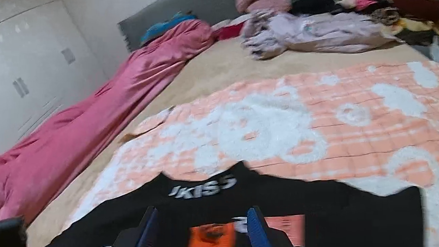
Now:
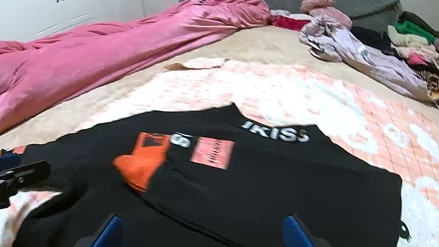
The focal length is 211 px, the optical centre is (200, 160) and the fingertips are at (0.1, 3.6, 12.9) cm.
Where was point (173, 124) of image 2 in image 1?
[120, 211]
